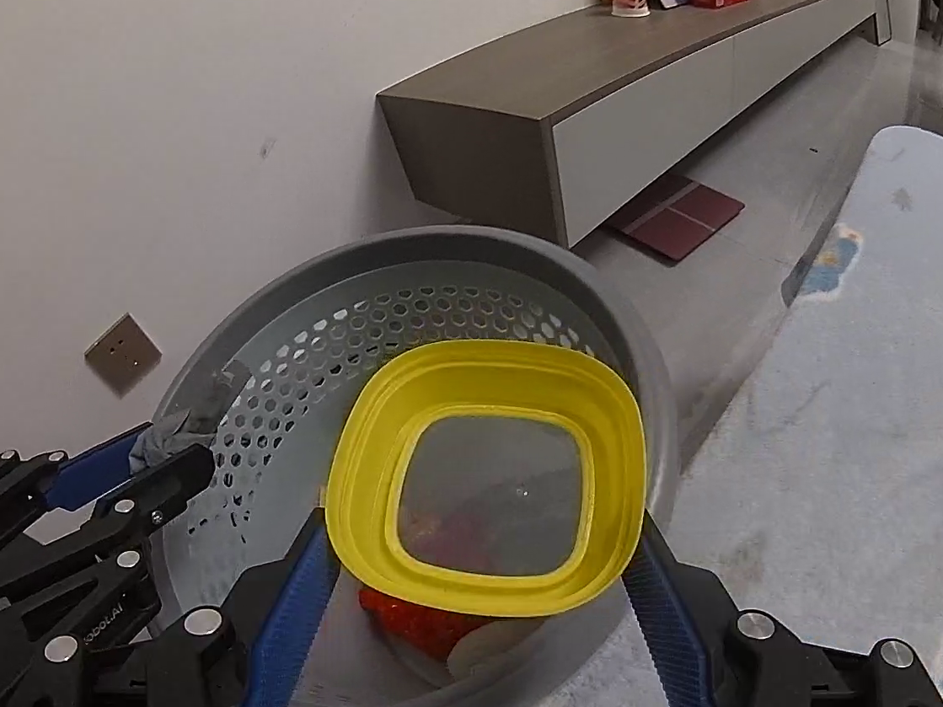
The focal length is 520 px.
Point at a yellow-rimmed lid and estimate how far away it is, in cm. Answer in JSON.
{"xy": [459, 401], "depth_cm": 14.3}
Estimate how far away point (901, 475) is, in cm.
16.1
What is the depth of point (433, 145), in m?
0.668
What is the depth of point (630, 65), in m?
0.568
